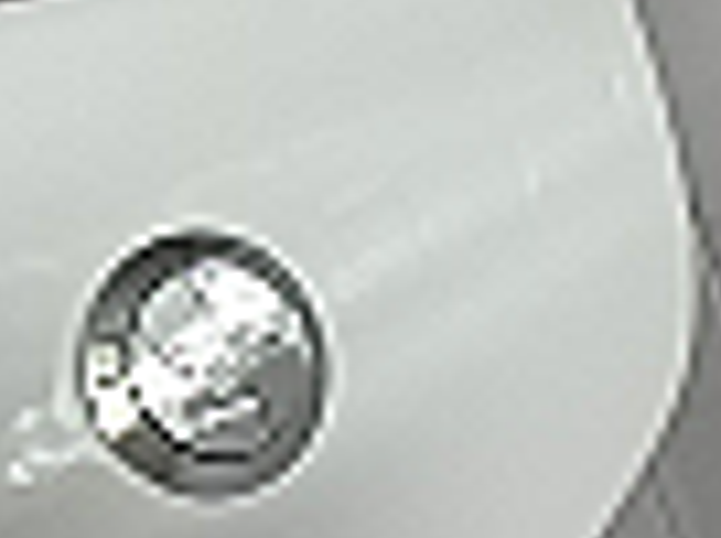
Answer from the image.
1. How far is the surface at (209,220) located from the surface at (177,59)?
About 4.8 centimeters
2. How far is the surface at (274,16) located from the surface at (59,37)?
About 7.1 centimeters
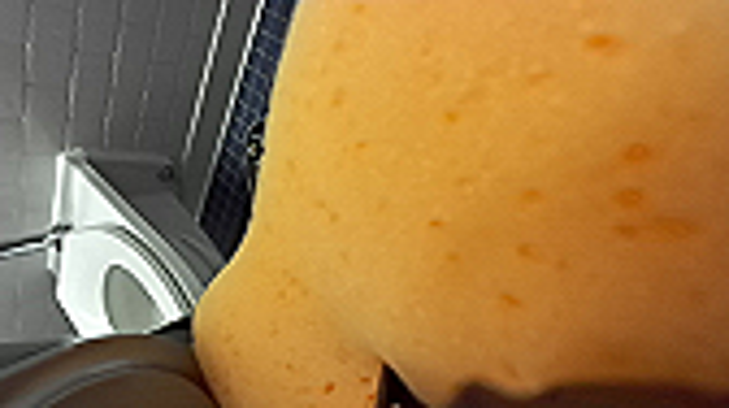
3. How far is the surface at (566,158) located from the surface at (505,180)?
About 0.9 centimeters
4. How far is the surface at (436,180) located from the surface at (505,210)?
About 1.2 centimeters
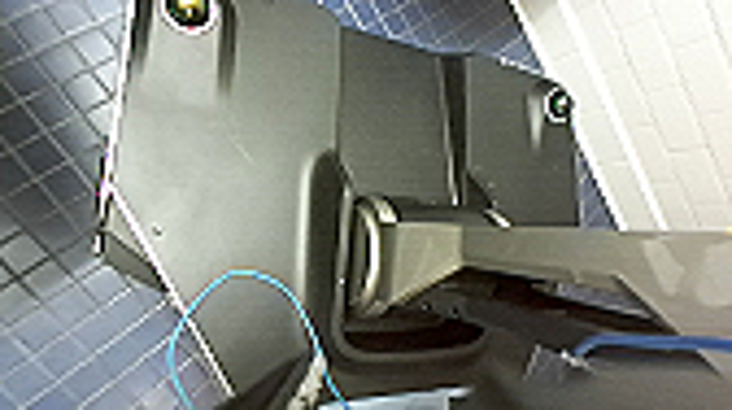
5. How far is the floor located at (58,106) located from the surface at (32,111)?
About 3.6 centimeters
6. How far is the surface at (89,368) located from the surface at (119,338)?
About 6.0 centimeters
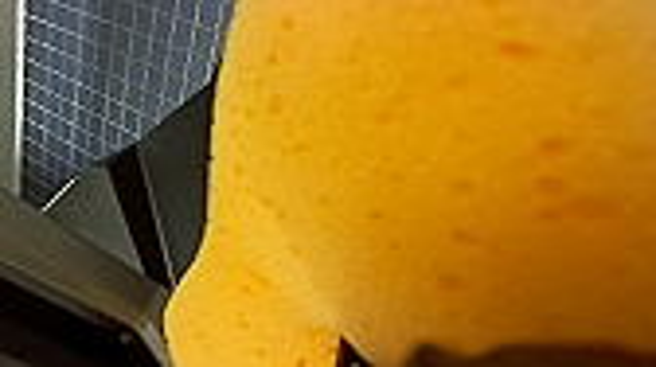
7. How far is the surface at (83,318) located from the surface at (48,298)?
About 2.4 centimeters
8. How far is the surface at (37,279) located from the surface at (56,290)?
About 1.2 centimeters
